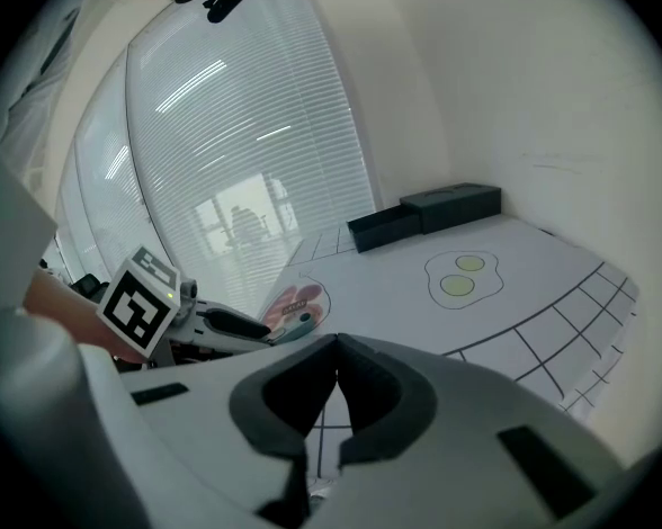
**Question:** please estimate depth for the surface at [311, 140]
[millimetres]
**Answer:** 493 mm

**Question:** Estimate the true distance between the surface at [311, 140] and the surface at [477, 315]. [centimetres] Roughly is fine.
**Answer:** 64 cm

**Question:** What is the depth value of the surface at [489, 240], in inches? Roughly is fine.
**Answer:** 10 in

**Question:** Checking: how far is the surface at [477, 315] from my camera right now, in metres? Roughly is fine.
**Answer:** 0.15 m

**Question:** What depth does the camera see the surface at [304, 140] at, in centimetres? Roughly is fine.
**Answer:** 49 cm

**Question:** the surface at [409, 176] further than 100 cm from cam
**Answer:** no

